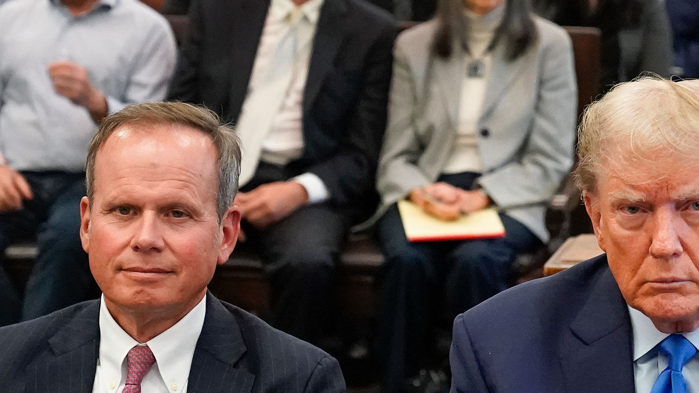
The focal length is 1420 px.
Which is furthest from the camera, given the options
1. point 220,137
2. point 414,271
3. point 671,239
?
point 414,271

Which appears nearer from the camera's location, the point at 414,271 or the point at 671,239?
the point at 671,239

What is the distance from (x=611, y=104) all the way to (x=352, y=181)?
2194 millimetres

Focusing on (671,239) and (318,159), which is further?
(318,159)

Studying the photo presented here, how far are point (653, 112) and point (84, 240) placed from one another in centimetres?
88

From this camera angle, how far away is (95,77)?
415cm

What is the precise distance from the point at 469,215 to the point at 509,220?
11cm

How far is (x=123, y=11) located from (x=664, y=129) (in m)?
2.69

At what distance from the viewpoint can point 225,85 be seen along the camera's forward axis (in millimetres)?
4156

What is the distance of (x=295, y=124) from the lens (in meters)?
4.16

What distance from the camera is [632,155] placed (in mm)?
1809

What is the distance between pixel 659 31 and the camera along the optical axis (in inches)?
178

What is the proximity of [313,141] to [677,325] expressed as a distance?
230 centimetres

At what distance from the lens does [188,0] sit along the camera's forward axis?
191 inches

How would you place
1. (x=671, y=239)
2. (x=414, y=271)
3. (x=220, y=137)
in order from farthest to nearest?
(x=414, y=271)
(x=220, y=137)
(x=671, y=239)

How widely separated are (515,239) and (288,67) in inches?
34.6

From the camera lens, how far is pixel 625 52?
450cm

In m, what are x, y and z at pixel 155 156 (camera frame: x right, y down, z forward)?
(-0.28, -0.06, 2.08)

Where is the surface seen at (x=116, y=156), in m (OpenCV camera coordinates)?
(-0.34, -0.06, 2.09)

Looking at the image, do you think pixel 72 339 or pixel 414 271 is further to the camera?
pixel 414 271

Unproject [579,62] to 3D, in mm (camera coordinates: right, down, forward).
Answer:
(688, -401, 4217)

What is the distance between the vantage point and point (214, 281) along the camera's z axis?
3.89 meters

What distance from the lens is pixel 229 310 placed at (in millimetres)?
2188
